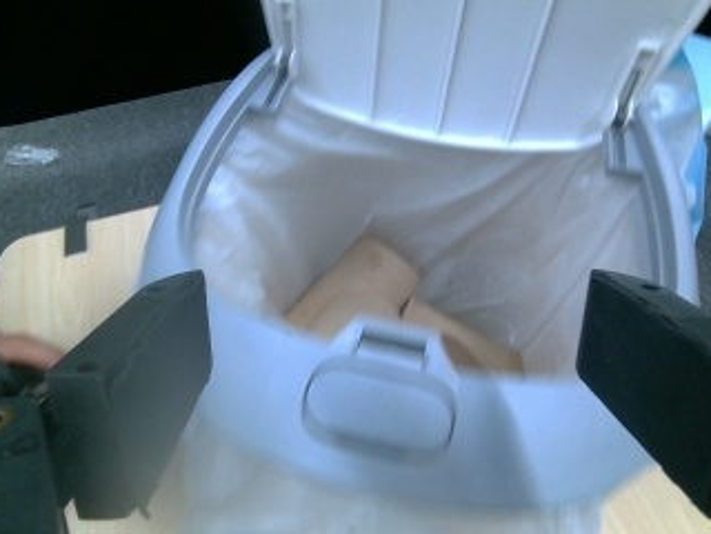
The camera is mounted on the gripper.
Q: Does the camera see the point at x=385, y=167 at a greater distance than the point at x=472, y=450?
A: yes
Q: Which of the two, the point at x=609, y=147 or the point at x=249, y=34, is further from the camera?
A: point at x=249, y=34
Q: Taking 0.57 metres as the threshold, is the point at x=532, y=190 beyond it from the camera?
A: no
Q: please estimate depth for the point at x=318, y=490
In m, please. Round it. Leave out the unit.
A: 0.15
Q: If I'm looking through this camera, how far away is the point at x=296, y=47 in m? Round it. Leave out the unit.
A: 0.21
Q: Taking depth into account, what's the distance between the point at x=296, y=47 and the point at x=609, y=147 in m? Round it. Leave out the unit.
A: 0.14
